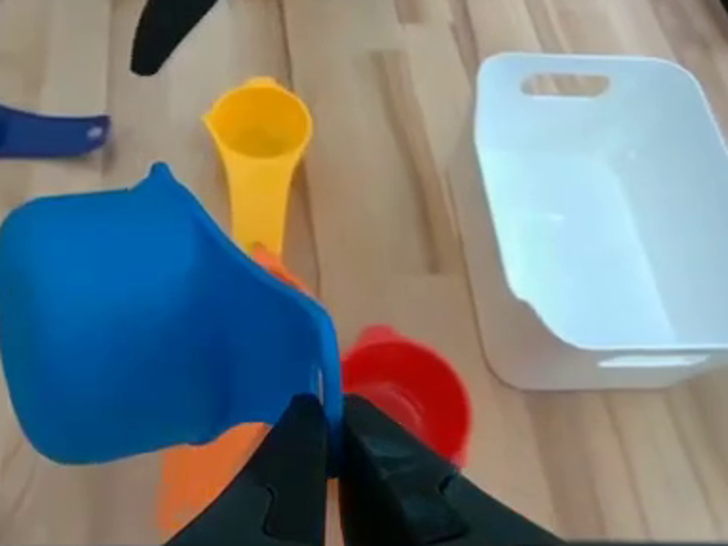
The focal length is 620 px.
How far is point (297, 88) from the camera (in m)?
0.453
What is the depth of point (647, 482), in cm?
34.2
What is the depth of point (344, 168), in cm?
42.4
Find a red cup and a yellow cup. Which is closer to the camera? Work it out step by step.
Red cup: at (396, 371), depth ≈ 33.5 cm
Yellow cup: at (261, 120), depth ≈ 41.0 cm
Compare the depths: 33.5 < 41.0
Answer: red cup
